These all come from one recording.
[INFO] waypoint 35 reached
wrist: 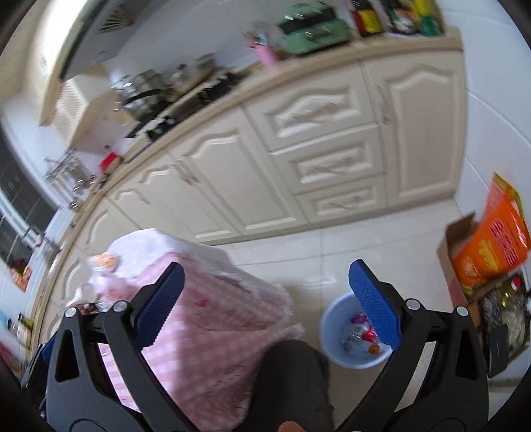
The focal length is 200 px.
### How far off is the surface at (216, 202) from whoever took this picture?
99.2cm.

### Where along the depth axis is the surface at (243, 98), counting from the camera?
58.8cm.

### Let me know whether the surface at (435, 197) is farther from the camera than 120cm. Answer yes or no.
No.

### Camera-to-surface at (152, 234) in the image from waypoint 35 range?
38.2cm.

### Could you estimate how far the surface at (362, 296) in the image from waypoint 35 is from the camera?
9.3cm.

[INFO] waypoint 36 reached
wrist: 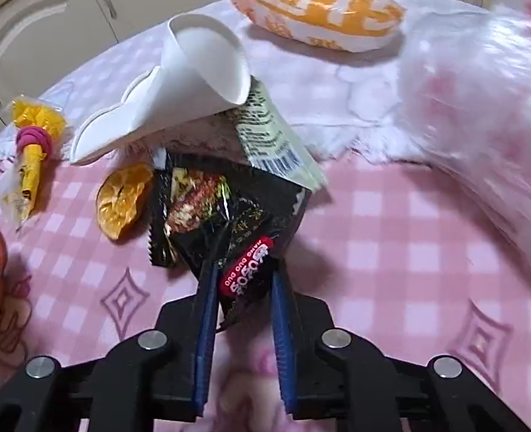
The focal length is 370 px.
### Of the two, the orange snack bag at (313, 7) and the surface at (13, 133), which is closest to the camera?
The orange snack bag at (313, 7).

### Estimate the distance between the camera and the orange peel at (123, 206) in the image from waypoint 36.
16.9cm.

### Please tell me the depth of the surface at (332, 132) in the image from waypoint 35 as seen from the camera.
63.4cm.

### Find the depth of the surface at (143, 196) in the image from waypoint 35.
104.6cm.

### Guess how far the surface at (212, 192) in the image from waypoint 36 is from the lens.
13.5cm.

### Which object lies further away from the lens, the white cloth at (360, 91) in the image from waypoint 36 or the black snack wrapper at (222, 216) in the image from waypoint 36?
The white cloth.

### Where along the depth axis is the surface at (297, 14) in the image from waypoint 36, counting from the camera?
19.1cm.

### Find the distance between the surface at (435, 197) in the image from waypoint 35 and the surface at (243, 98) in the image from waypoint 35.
98.0cm.

